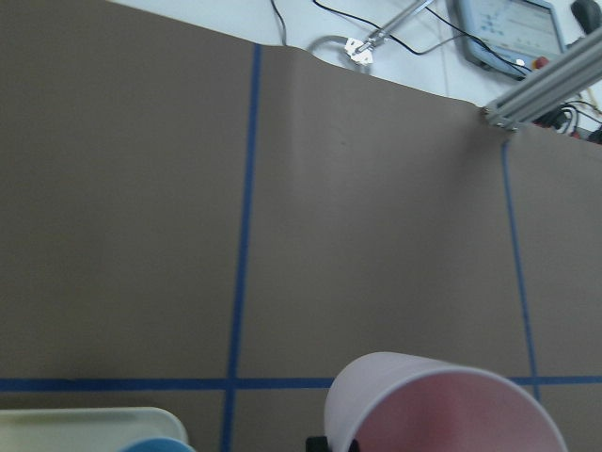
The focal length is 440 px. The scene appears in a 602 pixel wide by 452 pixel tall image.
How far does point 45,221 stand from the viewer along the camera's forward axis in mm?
380

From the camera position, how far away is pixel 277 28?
0.690m

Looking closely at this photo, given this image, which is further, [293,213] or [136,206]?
[293,213]

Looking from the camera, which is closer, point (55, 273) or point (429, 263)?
point (55, 273)

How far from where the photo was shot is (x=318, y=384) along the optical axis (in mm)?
437

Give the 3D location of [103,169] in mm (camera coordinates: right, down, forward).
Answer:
(-187, -56, 414)

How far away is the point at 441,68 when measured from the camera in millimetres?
828

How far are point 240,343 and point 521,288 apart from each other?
1.320 ft

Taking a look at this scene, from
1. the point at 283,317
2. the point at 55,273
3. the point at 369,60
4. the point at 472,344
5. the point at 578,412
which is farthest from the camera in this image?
the point at 369,60

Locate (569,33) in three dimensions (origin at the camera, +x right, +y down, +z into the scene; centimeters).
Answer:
(66.2, -48.2, 107.3)

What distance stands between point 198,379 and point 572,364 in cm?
50.8

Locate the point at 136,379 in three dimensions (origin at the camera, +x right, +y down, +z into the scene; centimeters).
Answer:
(-14.0, 12.8, 37.2)

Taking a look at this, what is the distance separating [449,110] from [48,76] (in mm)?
510

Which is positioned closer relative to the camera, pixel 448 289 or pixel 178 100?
pixel 178 100

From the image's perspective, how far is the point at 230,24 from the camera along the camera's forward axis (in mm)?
653

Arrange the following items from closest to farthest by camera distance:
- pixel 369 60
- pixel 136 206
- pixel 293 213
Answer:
1. pixel 136 206
2. pixel 293 213
3. pixel 369 60

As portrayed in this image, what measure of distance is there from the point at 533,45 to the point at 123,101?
87.6 cm

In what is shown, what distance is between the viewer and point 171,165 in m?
0.443

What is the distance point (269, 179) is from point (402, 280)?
19.6cm

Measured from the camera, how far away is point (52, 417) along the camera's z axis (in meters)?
0.334

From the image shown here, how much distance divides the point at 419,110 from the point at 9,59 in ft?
1.599

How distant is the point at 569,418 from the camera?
0.564m

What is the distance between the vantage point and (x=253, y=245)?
0.453m
